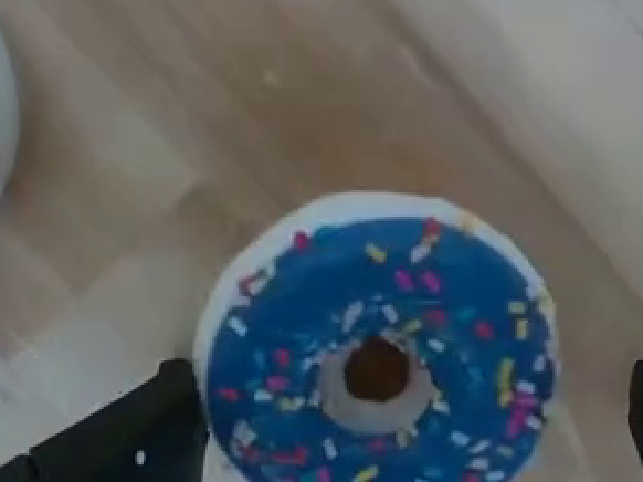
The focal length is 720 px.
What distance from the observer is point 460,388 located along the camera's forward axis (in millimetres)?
83

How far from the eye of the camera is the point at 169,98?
9.7 centimetres

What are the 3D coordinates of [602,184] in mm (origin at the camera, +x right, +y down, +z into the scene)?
(38, -8, 96)

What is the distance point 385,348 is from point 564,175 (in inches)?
1.34

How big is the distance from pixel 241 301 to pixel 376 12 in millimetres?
41

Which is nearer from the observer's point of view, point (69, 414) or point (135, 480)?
point (135, 480)

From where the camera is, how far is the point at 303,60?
0.09 meters

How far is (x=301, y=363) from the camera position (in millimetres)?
83

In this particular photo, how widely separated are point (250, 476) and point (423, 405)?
2.3 cm

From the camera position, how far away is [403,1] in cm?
9.2

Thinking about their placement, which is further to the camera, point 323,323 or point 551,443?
point 551,443

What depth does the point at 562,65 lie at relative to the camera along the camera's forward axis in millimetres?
93

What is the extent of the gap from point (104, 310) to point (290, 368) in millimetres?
35

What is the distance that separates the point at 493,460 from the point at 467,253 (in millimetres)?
27

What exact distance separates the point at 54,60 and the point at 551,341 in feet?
0.24

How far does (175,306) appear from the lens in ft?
0.34

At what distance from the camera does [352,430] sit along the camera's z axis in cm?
8.5

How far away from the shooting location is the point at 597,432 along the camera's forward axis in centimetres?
10.5

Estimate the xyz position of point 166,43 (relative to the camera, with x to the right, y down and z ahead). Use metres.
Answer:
(-0.020, -0.025, 0.095)

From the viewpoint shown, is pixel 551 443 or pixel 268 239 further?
pixel 551 443

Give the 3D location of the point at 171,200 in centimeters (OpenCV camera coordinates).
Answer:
(-2.0, -0.5, 10.0)
